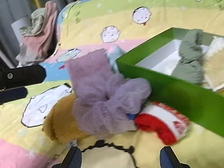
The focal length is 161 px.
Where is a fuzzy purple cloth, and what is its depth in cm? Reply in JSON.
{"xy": [104, 98], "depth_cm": 23.3}
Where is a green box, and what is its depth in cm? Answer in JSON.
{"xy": [200, 106], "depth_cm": 19.0}
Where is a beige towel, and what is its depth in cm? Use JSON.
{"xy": [221, 65], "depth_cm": 18.8}
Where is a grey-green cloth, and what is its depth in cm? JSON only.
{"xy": [190, 59], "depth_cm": 20.1}
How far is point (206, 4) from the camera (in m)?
0.41
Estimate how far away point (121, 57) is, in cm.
28.5
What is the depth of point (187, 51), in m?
0.20
